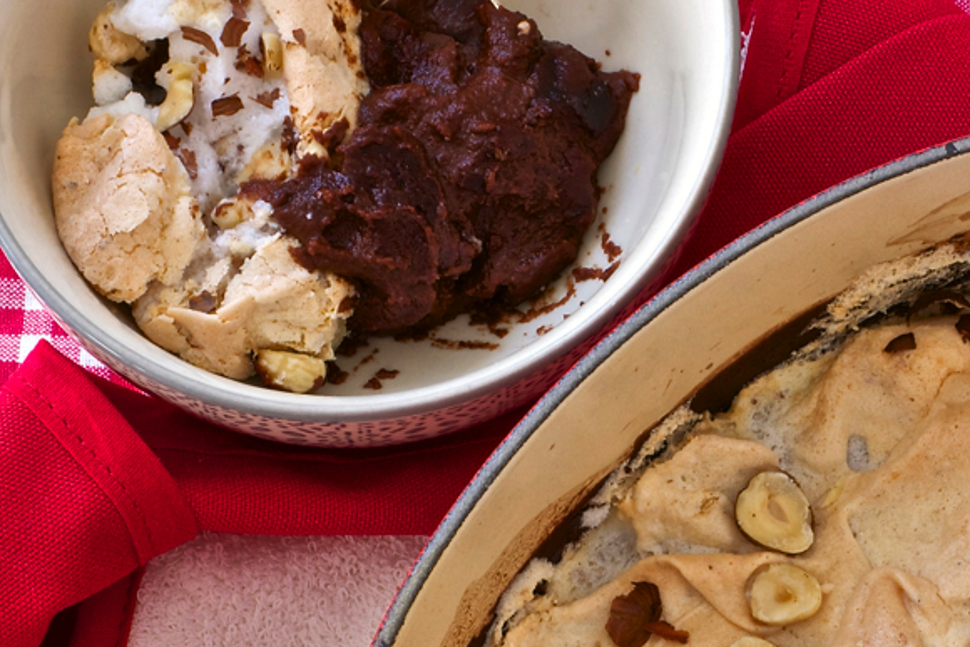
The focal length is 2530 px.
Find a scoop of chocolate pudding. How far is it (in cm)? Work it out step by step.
Location: (457, 164)
Opposite edges: (352, 328), (557, 40)
Span in the image = sqrt((557 - 352)^2 + (328 - 40)^2) = 354 px
Physical span ≈ 7.7 cm
Depth = focal length * physical span / span in the image = 2530 * 7.7 / 354 = 55.0 cm
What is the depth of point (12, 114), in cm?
54.5
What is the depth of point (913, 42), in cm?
57.0
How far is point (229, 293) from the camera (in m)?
0.540
